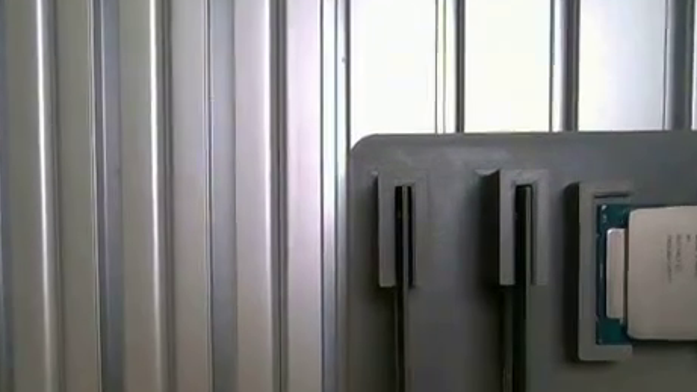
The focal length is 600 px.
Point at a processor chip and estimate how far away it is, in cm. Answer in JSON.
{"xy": [685, 248], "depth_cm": 18.6}
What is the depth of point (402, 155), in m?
0.202
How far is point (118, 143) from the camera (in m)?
0.211
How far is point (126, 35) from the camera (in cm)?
20.9
